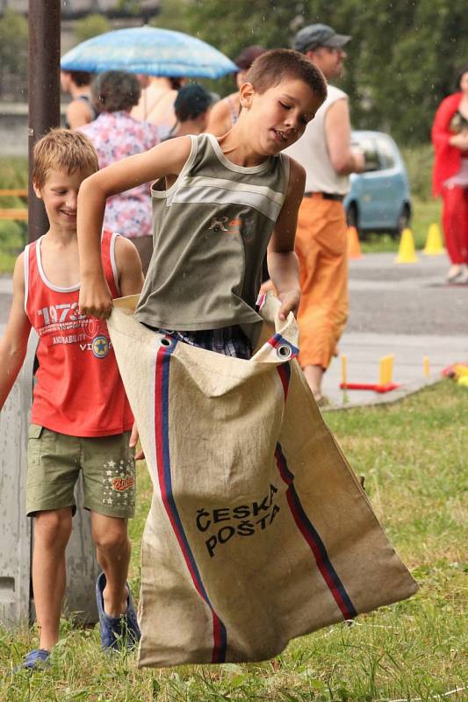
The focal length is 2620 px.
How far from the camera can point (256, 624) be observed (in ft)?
22.1

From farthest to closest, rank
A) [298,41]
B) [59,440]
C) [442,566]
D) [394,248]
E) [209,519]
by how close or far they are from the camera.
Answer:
[394,248] → [298,41] → [442,566] → [59,440] → [209,519]

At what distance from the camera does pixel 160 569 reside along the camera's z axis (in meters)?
6.67

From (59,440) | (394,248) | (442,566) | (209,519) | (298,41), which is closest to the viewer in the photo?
(209,519)

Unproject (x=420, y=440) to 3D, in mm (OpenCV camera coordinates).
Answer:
(983, 475, 13848)

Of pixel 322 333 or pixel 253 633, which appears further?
pixel 322 333

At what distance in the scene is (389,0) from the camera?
75.1 m

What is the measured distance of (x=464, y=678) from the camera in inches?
287

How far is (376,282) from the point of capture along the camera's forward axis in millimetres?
33932

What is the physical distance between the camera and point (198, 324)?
701cm

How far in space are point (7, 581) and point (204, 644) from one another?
6.74 ft

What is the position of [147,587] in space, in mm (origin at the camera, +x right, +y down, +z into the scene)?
(-220, 604, 6695)

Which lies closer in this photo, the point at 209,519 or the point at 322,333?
the point at 209,519

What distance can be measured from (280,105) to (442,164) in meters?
19.3

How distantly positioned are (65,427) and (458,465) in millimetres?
5141

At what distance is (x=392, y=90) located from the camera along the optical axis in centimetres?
7772

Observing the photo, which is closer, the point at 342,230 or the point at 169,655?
the point at 169,655

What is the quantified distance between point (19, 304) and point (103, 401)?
1.44ft

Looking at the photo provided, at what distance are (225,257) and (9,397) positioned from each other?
167 centimetres

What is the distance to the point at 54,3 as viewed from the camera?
348 inches

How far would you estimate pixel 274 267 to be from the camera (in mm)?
7623

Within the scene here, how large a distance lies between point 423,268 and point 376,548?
31.4 meters

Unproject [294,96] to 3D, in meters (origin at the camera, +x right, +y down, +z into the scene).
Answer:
(0.16, -0.67, 6.87)
